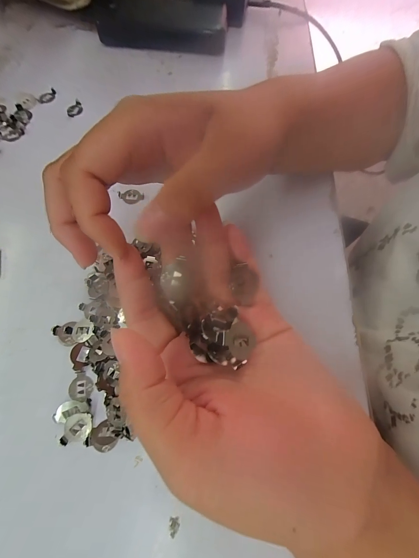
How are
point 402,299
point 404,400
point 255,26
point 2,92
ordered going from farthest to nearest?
point 255,26 → point 2,92 → point 402,299 → point 404,400

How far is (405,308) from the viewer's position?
20.7 centimetres

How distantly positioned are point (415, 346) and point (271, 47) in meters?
0.402

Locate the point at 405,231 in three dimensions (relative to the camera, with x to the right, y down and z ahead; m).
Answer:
(0.158, -0.038, 0.210)

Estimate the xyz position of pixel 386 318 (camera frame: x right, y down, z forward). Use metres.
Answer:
(0.146, 0.033, 0.216)

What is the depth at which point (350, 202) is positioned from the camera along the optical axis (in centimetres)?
26.4

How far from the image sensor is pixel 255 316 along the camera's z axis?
13.4 centimetres

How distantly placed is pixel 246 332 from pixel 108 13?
42.5 centimetres

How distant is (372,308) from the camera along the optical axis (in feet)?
0.754

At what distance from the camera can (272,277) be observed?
0.220m

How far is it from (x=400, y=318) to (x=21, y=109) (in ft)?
1.364

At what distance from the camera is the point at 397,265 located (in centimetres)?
21.6

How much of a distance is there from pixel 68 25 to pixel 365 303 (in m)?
0.495

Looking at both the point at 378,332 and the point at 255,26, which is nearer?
the point at 378,332

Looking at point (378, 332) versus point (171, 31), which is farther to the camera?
point (171, 31)

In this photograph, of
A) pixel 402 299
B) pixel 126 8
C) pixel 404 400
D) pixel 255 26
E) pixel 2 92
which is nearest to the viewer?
pixel 404 400

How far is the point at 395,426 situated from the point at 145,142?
0.733 ft

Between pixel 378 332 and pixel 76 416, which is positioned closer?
pixel 76 416

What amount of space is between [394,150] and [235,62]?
233mm

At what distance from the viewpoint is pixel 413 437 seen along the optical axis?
15.8 centimetres

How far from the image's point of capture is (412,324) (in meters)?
0.200

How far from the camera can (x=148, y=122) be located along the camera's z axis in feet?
0.363

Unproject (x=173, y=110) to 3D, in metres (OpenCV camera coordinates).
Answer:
(-0.016, -0.074, 0.115)
